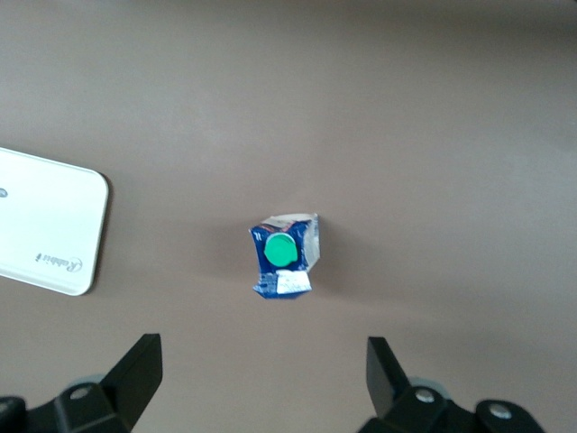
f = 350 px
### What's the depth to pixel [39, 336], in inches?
Approximately 24.6 inches.

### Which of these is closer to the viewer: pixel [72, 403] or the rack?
I'd need a view that shows the rack, and this one doesn't.

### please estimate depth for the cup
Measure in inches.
This photo doesn't show any cup.

